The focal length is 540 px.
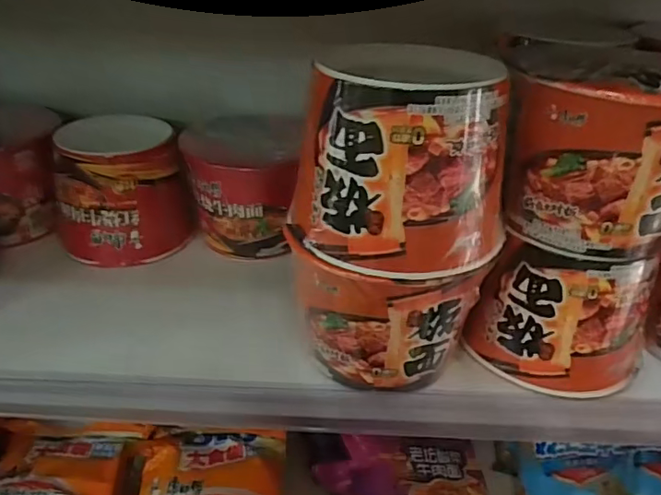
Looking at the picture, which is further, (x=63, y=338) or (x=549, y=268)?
(x=63, y=338)

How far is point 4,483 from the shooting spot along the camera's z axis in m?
0.554

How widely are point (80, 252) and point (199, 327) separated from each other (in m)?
0.125

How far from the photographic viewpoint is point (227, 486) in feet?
1.863

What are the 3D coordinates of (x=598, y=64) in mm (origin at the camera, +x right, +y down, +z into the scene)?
(165, -112, 332)

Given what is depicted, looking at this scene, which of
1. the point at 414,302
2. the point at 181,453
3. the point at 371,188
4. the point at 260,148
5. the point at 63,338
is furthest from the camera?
the point at 181,453

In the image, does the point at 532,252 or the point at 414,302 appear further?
the point at 532,252

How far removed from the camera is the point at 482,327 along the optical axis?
1.362ft

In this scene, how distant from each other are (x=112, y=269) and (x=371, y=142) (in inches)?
11.91

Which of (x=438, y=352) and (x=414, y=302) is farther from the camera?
(x=438, y=352)

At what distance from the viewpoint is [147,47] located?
0.780 metres

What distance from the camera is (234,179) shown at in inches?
18.52

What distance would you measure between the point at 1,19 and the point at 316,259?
0.518 metres

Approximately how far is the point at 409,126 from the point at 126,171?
297mm

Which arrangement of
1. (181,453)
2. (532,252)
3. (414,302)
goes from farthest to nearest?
(181,453), (532,252), (414,302)

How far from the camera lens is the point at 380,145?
0.954 ft

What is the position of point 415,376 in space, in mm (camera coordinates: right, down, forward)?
(59, 90, 378)

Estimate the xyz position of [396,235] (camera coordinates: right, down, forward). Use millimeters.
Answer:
(38, -7, 308)

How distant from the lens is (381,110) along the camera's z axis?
28.2 centimetres

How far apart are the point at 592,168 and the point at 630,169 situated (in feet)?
0.064

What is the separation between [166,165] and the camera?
50.8 cm

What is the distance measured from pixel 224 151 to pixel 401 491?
38.2 cm

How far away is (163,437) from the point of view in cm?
62.2
